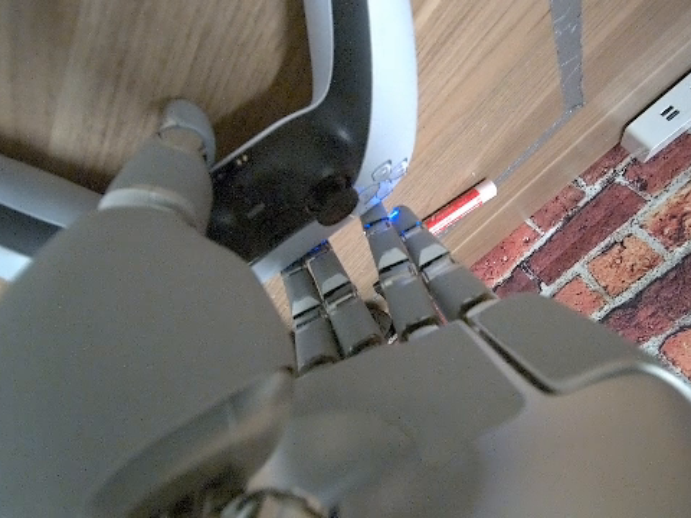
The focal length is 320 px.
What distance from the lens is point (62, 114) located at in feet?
0.351

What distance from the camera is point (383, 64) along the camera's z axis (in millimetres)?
98

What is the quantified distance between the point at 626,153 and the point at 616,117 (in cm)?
14.4

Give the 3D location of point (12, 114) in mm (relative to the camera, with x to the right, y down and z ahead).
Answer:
(-102, -41, 101)

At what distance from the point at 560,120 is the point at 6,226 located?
39.4cm

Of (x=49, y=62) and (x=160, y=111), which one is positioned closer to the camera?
(x=49, y=62)

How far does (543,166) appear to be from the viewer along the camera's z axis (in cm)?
39.1

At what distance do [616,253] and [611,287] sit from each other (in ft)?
0.159

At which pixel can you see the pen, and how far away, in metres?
[462,209], 0.319 metres

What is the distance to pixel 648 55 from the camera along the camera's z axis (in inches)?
11.89

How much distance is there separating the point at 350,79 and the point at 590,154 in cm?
50.6

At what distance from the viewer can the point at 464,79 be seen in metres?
0.194

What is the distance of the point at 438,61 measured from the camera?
17.2 centimetres

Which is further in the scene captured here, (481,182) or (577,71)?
(481,182)

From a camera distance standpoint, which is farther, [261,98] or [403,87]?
[261,98]

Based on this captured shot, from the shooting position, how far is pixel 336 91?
10.9 cm

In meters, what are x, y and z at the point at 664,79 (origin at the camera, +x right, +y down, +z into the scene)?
(0.379, -0.195, 0.379)

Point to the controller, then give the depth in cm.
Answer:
(359, 85), 10.4 cm

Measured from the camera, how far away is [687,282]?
0.446m
